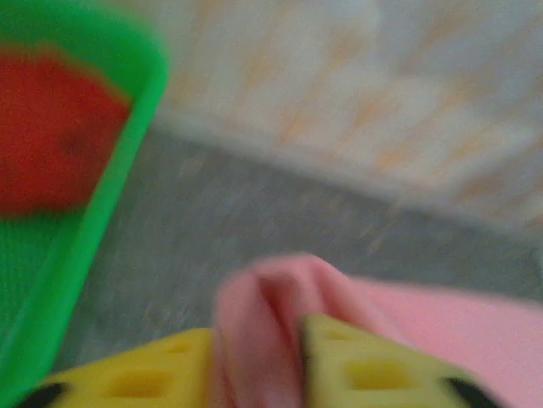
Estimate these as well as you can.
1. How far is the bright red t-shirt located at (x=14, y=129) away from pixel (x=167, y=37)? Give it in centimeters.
Roughly 17.6 centimeters.
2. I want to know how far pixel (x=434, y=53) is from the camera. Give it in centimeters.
Roughly 39.6 centimeters.
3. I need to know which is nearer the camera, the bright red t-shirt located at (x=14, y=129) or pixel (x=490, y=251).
It looks like the bright red t-shirt located at (x=14, y=129) is nearer.
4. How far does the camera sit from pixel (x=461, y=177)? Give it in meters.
About 0.549 meters.
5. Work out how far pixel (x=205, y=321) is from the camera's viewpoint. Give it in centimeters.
Maybe 36.6 centimeters.
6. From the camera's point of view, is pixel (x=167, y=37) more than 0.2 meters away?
yes
